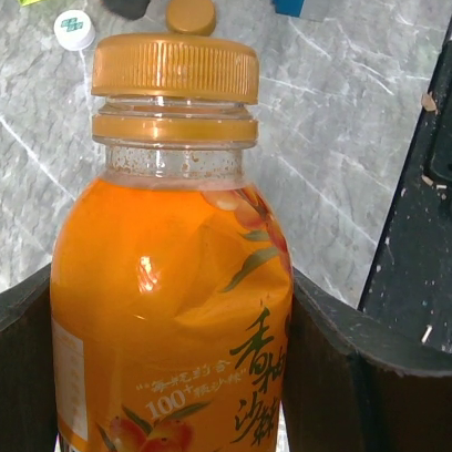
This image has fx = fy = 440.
If the image were rotated 180 degrees, which side of the stubby orange bottle at (176, 267) would the white cap at (73, 29) be on, right or left?
[A] right
[B] left
A
If your gaze crosses the photo side to side and lands on the stubby orange bottle at (176, 267) later than the white cap at (73, 29), which edge is it heading toward, left or right?
[A] left
[B] right
B
Would the camera flash's light be weaker by the time it reached the stubby orange bottle at (176, 267) than at the white cap at (73, 29)?
[A] no
[B] yes
A
